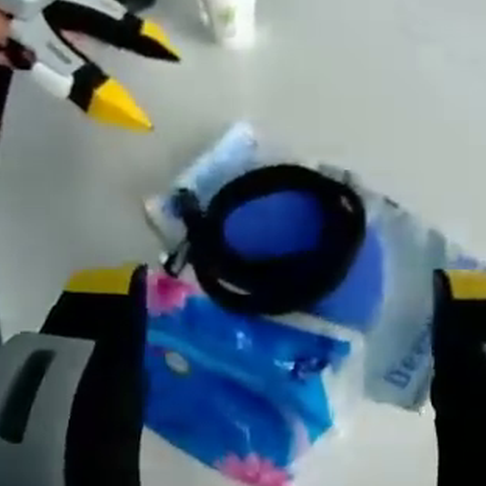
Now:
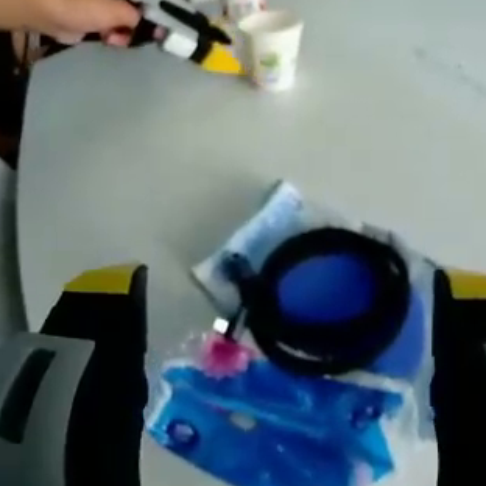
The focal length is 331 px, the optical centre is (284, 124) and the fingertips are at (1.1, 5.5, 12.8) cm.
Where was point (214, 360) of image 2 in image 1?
[154, 297]
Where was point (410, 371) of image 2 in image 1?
[363, 319]
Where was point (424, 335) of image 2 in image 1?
[382, 280]
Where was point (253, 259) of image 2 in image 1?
[201, 195]
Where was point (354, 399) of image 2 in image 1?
[297, 345]
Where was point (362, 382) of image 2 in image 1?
[306, 326]
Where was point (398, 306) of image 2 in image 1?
[349, 243]
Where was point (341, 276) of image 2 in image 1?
[291, 212]
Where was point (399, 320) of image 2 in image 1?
[350, 259]
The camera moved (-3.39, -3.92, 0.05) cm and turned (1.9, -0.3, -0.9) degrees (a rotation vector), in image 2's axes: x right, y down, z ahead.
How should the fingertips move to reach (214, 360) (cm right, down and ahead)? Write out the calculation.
Same point in image 1: (154, 297)
Lens distortion: too large to triangulate
Estimated depth ≈ 15.8 cm
Right of the camera ≈ -4.2 cm
Down from the camera ≈ 14.2 cm
From the fingertips = (right, down, depth) − fingertips = (-4.2, 14.2, 15.8) − (1.1, 5.5, 12.8) = (-5.3, 8.7, 3.0) cm
Between the fingers? no
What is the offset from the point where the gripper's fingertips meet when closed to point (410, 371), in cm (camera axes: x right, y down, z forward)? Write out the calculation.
Same point in image 1: (363, 319)
Lens distortion: too large to triangulate
Estimated depth ≈ 14.9 cm
Right of the camera ≈ 7.7 cm
Down from the camera ≈ 15.1 cm
From the fingertips = (right, down, depth) − fingertips = (7.7, 15.1, 14.9) − (1.1, 5.5, 12.8) = (6.6, 9.6, 2.1) cm
Between the fingers? no
